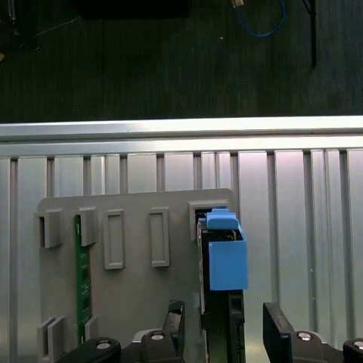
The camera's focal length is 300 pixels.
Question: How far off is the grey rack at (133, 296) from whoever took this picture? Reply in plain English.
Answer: The grey rack at (133, 296) appears at a camera distance of 311 mm.

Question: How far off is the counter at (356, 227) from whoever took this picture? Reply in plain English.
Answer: The counter at (356, 227) appears at a camera distance of 307 mm.

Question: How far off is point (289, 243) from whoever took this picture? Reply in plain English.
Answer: Point (289, 243) appears at a camera distance of 311 mm.

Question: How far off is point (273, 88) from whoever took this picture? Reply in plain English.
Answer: Point (273, 88) appears at a camera distance of 1144 mm.

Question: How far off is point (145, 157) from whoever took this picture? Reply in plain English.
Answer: Point (145, 157) appears at a camera distance of 326 mm.

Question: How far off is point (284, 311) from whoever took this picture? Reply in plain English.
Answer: Point (284, 311) appears at a camera distance of 307 mm.

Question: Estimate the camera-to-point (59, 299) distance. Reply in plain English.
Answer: The camera sees point (59, 299) at a depth of 316 mm.

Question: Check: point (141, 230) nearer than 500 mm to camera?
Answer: Yep.

